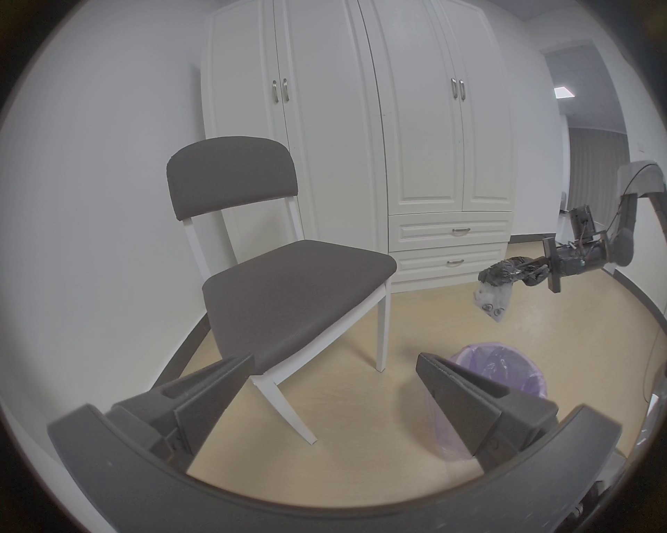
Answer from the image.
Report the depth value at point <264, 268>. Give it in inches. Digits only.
17.0
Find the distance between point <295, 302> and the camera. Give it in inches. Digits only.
11.6
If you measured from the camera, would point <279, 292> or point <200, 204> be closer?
point <279, 292>
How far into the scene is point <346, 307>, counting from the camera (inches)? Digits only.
11.1
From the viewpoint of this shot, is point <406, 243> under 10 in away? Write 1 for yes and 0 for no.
0
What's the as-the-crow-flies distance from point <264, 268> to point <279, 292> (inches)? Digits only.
5.4
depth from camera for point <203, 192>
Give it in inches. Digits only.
14.9
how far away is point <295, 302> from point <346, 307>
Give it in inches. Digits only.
3.3
